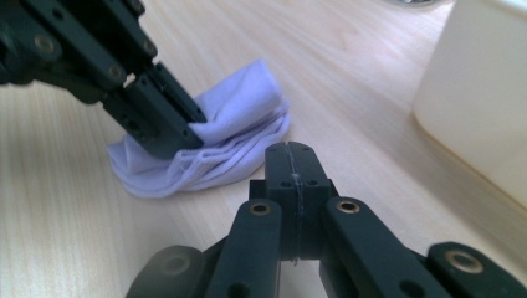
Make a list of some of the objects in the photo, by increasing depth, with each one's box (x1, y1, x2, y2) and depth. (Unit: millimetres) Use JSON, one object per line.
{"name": "round metal object", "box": [445, 250, 485, 274], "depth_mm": 56}
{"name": "round metal object", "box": [162, 255, 190, 276], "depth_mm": 57}
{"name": "round metal object", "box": [250, 202, 271, 216], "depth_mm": 70}
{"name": "round metal object", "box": [337, 201, 360, 214], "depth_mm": 72}
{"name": "round metal object", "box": [34, 35, 56, 53], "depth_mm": 80}
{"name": "white plastic container", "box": [414, 0, 527, 207], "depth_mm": 114}
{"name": "round metal object", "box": [143, 40, 157, 53], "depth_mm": 118}

